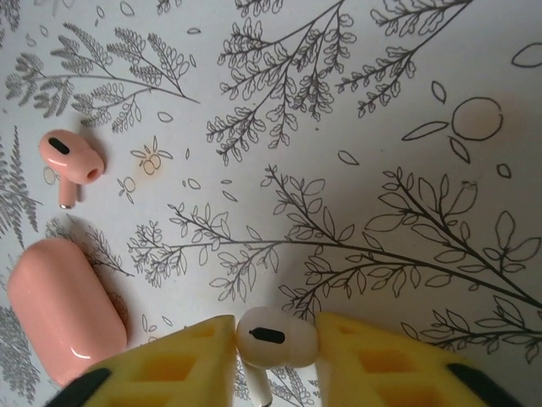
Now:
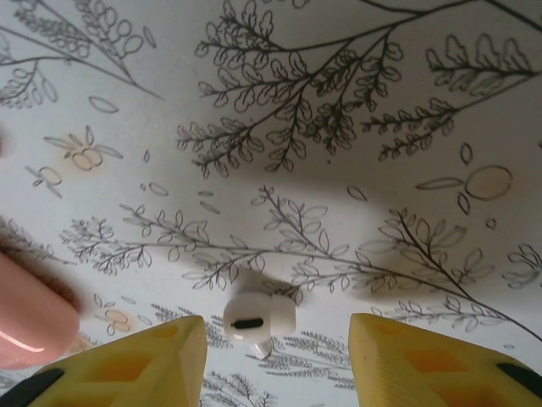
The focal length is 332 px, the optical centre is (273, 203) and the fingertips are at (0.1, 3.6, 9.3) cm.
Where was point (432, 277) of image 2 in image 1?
[463, 265]
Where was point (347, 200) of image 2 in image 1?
[341, 167]
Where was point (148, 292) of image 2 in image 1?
[182, 308]
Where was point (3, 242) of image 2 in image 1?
[93, 255]
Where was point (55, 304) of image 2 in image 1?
[112, 319]
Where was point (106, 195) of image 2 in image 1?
[160, 196]
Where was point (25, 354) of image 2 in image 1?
[77, 363]
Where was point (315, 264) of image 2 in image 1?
[325, 256]
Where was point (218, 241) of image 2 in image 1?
[238, 234]
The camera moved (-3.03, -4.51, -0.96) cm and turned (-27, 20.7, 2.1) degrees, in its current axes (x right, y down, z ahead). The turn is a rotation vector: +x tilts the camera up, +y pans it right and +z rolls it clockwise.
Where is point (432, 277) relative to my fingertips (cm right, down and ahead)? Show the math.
Match in image 1: (463, 265)
Lens distortion: small
With the camera's turn undone = (463, 265) rotated by (27, -20.7, -2.1) degrees = (327, 101)
Shift in y = 101 - 277 = -176 px
Pixels from centre = 101 - 203 = -102 px
Depth = (focal length · move down - pixels from centre · move ahead) / shift = (332 · (-4.51) - (-102) · (-0.96)) / (-176) = (-1497.32 - 97.92) / (-176) = -1595.24 / (-176) = 9.1 cm
Right of the camera = (x - centre x) · depth / focal length = (432 - 273) · 9.1 / 332 = 4.4 cm
Down from the camera = (y - centre y) · depth / focal length = (277 - 203) · 9.1 / 332 = 2.0 cm
From the fingertips = (right, down, depth) - fingertips = (4.4, 2.0, 9.1) - (0.1, 3.6, 9.3) = (4.3, -1.6, -0.2) cm
If I closed now, would that point be between the fingertips? maybe
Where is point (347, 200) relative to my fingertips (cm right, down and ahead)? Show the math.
Match in image 1: (341, 167)
Lens distortion: small
With the camera's turn undone = (341, 167) rotated by (27, -20.7, -2.1) degrees = (214, -16)
Shift in y = -16 - 200 = -216 px
Pixels from centre = -16 - 203 = -219 px
Depth = (focal length · move down - pixels from centre · move ahead) / shift = (332 · (-4.51) - (-219) · (-0.96)) / (-216) = (-1497.32 - 210.24) / (-216) = -1707.56 / (-216) = 7.9 cm
Right of the camera = (x - centre x) · depth / focal length = (347 - 273) · 7.9 / 332 = 1.8 cm
Down from the camera = (y - centre y) · depth / focal length = (200 - 203) · 7.9 / 332 = -0.1 cm
From the fingertips = (right, down, depth) - fingertips = (1.8, -0.1, 7.9) - (0.1, 3.6, 9.3) = (1.7, -3.7, -1.4) cm
If I closed now, would that point be between the fingertips? no
